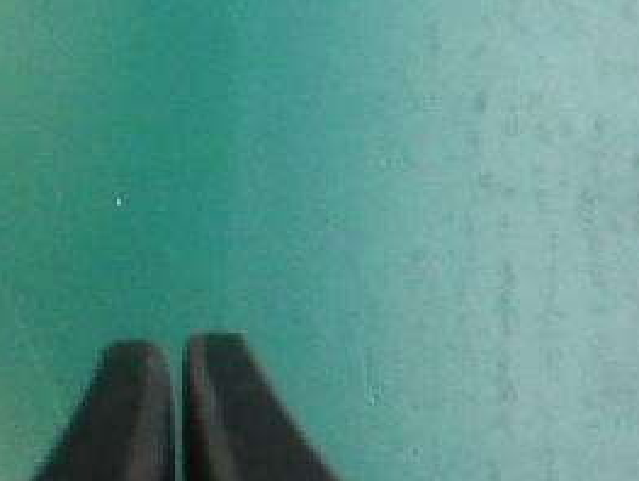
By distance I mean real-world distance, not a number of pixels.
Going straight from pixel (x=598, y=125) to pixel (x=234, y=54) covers 9.6 cm.
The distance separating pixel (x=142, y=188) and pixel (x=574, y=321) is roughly 11.3 cm.
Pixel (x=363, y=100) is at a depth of 32.3 cm.
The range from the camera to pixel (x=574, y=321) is 31.0 cm.
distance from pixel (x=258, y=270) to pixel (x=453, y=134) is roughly 6.3 cm
